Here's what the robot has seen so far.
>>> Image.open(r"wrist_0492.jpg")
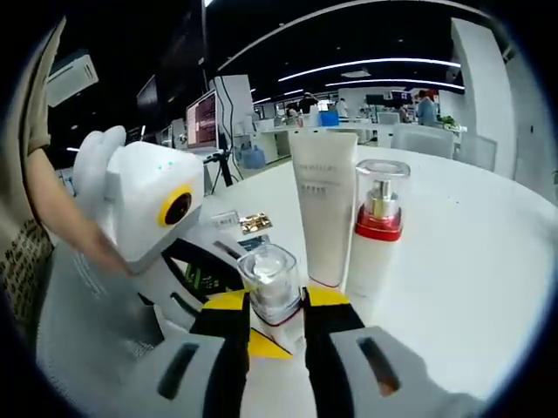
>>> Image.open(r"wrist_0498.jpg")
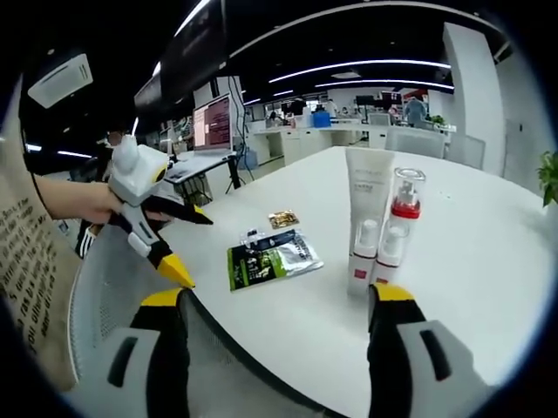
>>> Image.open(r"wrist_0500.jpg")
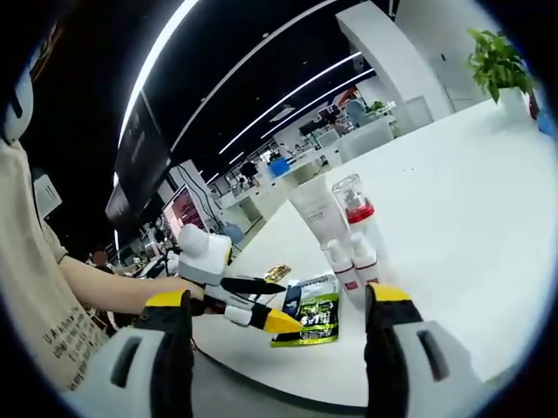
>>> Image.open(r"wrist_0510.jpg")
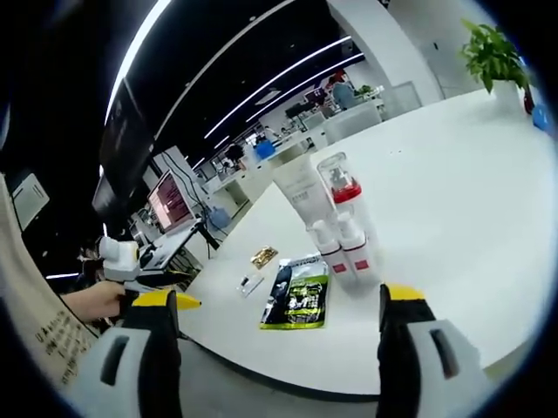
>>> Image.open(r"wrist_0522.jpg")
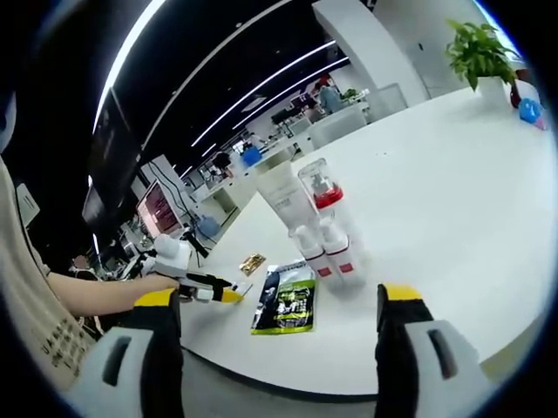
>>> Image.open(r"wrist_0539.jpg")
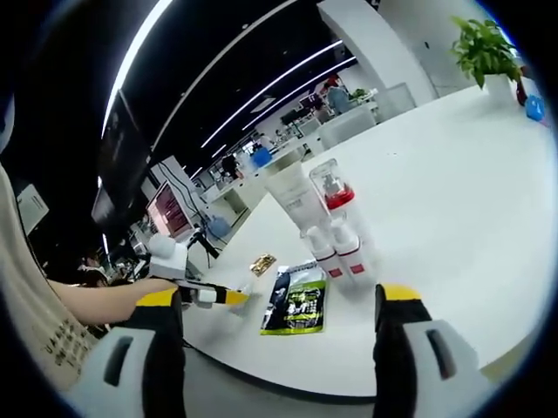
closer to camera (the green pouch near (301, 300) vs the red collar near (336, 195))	red collar
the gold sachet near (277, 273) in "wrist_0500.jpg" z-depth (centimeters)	44.9
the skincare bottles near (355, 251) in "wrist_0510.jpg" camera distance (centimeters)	18.6
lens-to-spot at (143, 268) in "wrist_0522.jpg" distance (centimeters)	61.4
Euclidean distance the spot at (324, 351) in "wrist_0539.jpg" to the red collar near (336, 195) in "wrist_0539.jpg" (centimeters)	19.7
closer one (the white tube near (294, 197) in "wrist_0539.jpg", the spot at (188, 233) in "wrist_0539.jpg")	white tube near (294, 197) in "wrist_0539.jpg"
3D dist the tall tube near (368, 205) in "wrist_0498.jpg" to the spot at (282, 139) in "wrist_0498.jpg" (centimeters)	304.3
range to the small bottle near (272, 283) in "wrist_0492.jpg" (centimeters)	8.9
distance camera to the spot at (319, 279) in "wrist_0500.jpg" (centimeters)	33.1
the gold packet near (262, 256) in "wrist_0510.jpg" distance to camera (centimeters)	45.3
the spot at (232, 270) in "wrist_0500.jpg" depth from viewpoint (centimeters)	63.8
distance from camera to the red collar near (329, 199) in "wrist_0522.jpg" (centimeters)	21.2
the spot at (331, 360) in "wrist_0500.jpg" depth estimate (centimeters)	16.4
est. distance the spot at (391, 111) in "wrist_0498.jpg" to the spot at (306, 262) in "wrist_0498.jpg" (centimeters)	474.3
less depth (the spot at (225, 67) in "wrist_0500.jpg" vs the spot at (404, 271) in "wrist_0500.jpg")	spot at (404, 271) in "wrist_0500.jpg"
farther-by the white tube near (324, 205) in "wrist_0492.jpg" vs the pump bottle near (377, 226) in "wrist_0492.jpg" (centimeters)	3.2
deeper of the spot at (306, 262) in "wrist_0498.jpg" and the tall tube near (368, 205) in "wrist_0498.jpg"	spot at (306, 262) in "wrist_0498.jpg"
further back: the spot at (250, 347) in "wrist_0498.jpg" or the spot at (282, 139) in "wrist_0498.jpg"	spot at (282, 139) in "wrist_0498.jpg"
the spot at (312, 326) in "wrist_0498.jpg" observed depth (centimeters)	19.4
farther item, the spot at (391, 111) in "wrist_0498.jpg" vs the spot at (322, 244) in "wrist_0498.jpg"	spot at (391, 111) in "wrist_0498.jpg"
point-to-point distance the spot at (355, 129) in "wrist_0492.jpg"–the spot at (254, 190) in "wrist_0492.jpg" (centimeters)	218.2
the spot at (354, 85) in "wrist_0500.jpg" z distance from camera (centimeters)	407.8
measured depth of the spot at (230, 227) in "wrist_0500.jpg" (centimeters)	352.3
